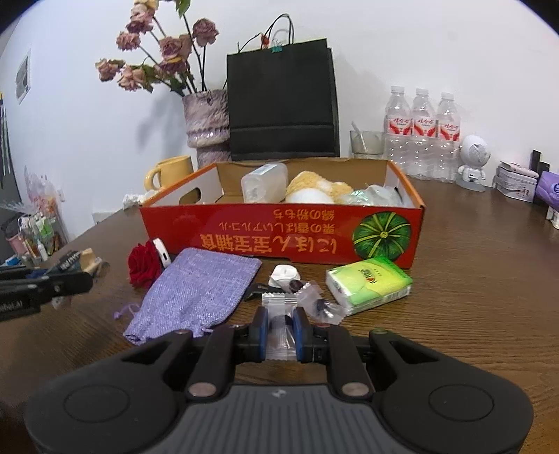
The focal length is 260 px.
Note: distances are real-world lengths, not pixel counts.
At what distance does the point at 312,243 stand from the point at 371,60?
536 millimetres

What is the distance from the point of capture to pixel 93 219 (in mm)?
1126

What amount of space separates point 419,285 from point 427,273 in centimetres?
2.5

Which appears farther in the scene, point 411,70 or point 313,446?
point 411,70

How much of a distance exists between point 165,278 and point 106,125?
999 millimetres

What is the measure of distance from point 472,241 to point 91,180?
142.2cm

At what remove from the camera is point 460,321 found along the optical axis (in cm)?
18.1

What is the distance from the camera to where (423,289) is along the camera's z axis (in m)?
0.22

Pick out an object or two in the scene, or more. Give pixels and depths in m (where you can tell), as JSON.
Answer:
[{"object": "clear candy wrapper", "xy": [279, 314]}, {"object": "black paper bag", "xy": [283, 104], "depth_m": 0.506}, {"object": "red cardboard box", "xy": [279, 230], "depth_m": 0.260}, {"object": "purple cloth pouch", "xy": [196, 293], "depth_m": 0.225}, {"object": "green tissue pack", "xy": [368, 285], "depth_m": 0.207}]

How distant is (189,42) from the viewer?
41.4cm

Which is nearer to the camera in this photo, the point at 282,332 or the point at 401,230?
the point at 282,332

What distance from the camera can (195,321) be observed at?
0.19m

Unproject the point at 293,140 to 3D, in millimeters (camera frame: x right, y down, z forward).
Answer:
(29, -247, 539)

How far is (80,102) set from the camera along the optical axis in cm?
77.9

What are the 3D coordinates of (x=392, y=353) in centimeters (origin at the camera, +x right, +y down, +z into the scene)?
(3.5, 3.2, 7.1)

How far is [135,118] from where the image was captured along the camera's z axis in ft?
2.47

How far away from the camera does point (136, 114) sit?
74.5 centimetres

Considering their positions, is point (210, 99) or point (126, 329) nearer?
point (126, 329)
